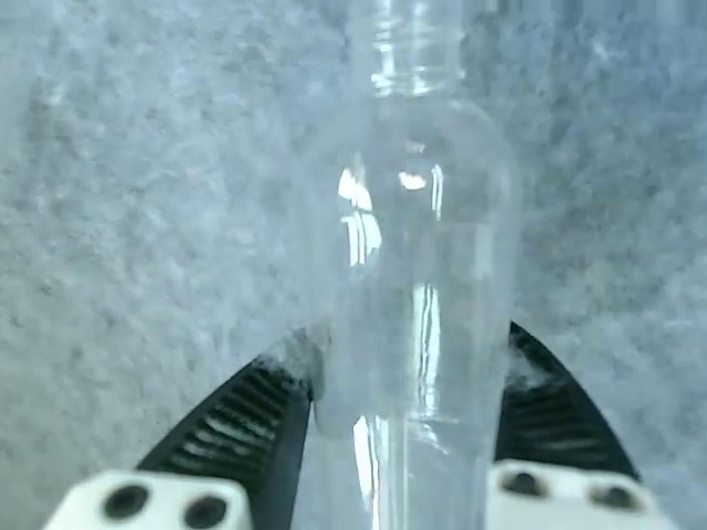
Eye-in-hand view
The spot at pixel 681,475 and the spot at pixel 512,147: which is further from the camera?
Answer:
the spot at pixel 681,475
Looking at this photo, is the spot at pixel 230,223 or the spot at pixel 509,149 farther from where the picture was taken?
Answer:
the spot at pixel 230,223
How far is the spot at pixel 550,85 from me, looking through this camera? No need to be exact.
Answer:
0.11 m
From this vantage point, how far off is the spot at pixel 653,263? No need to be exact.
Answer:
0.13 m
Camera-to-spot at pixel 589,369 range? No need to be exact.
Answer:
0.14 m
